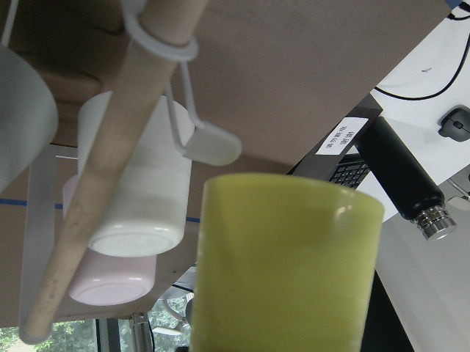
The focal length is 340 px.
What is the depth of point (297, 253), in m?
0.115
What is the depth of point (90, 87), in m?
0.287
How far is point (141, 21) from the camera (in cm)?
8.5
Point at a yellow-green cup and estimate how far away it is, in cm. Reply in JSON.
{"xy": [286, 270], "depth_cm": 11.5}
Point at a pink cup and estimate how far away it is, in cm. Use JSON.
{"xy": [111, 283], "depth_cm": 21.8}
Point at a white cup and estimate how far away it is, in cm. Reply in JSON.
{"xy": [139, 191], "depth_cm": 17.4}
